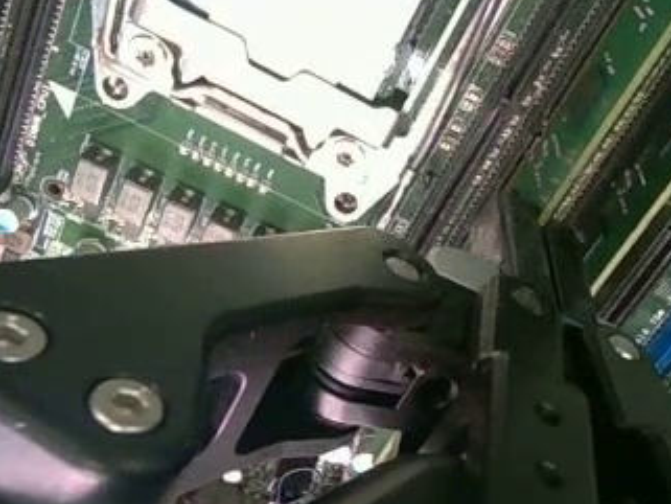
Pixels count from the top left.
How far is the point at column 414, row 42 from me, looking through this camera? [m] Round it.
0.17 m
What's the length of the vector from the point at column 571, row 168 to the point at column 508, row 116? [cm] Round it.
2 cm
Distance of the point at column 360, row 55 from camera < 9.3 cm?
No
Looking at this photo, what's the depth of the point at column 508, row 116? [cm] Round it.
18 cm
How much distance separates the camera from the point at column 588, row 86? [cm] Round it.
17 cm
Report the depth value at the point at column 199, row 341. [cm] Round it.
9 cm
